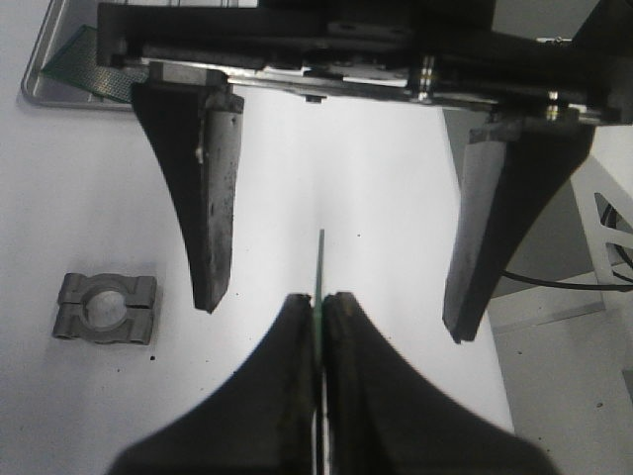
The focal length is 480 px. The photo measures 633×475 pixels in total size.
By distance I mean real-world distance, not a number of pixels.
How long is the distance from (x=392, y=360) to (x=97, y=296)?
10.12 inches

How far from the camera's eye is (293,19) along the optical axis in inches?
5.26

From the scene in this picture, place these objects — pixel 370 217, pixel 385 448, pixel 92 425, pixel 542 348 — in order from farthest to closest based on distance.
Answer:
pixel 542 348 > pixel 370 217 > pixel 92 425 > pixel 385 448

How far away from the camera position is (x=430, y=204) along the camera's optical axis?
0.36 metres

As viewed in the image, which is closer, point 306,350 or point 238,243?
point 306,350

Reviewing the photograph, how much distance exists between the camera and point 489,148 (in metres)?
0.15

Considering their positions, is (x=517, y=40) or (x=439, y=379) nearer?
(x=517, y=40)

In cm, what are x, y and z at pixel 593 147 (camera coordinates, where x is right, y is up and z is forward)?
(23.5, 5.7, 41.6)

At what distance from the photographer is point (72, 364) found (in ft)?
0.92

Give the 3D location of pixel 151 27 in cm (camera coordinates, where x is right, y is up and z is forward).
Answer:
(-4.6, 5.3, 13.7)

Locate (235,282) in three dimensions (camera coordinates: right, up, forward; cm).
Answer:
(-5.3, -4.4, 31.6)

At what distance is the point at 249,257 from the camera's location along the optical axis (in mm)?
325

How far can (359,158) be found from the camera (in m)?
0.38

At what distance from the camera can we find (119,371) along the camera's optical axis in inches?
11.09

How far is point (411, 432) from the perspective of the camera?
62 millimetres

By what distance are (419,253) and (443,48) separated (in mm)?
222

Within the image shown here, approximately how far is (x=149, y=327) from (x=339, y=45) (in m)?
0.22

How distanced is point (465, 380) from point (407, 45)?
23.3 cm

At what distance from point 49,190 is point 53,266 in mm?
58

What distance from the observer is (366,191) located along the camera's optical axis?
36.2 cm

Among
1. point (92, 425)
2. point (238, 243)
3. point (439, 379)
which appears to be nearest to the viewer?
point (92, 425)

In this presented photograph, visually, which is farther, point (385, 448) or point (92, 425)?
point (92, 425)

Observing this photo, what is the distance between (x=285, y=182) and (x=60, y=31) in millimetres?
228
